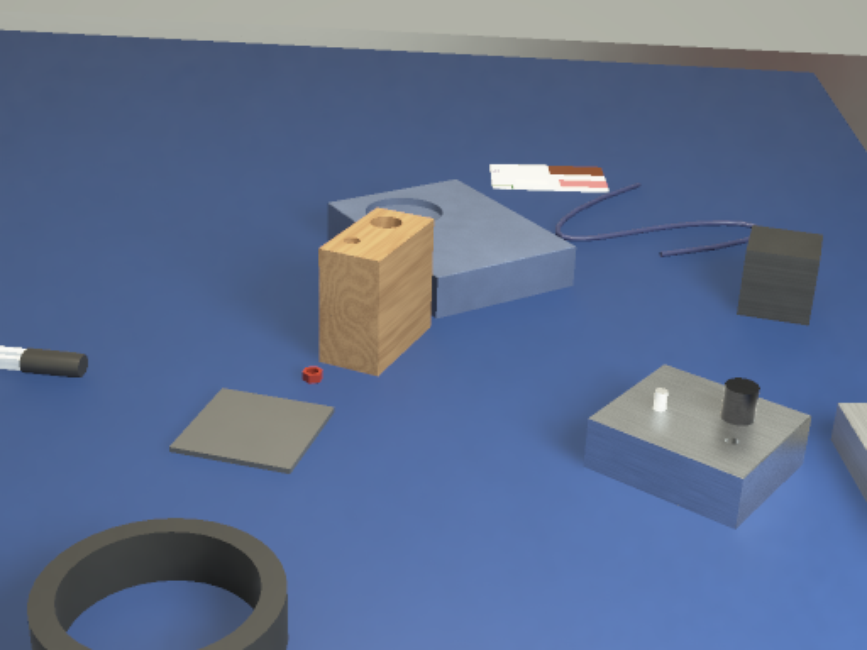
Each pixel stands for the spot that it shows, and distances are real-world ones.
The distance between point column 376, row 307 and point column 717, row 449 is 19.3cm.
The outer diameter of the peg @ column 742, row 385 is 1.6cm.
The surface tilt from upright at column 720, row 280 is 90°.
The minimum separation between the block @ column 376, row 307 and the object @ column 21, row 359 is 12.2cm.
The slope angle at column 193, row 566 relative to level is 90°.
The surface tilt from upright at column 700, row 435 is 90°.
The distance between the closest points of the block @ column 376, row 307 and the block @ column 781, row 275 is 18.5cm.
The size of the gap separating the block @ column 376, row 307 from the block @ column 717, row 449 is 13.2cm.
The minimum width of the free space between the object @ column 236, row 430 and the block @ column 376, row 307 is 4.4cm.
